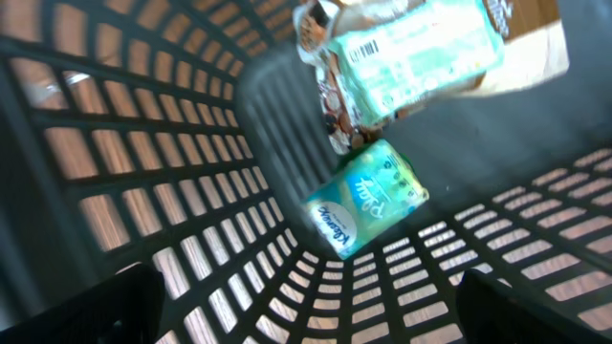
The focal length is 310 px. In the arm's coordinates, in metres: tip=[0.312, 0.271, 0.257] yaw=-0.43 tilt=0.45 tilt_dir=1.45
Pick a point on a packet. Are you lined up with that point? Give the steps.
Packet: pixel (375, 192)
Going straight down, the gripper lands at: (330, 216)
Gap right in the image ≈ 0.030 m
Gap up in the image ≈ 0.017 m
Image right, in the arm's axes = (cos(yaw), sin(yaw)) = (cos(-0.43), sin(-0.43)) = (0.909, -0.417)
Image up, in the arm's axes = (-sin(yaw), cos(yaw)) = (0.417, 0.909)
Move = gap right × image right + gap up × image up = 0.030 × (0.909, -0.417) + 0.017 × (0.417, 0.909) = (0.034, 0.003) m
Target = tip + move = (0.312, 0.271) + (0.034, 0.003) = (0.346, 0.274) m
Distance to move = √(0.034² + 0.003²) = 0.034 m
Lined up (within 0.02 m)? 0.034 ≥ 0.02, so no
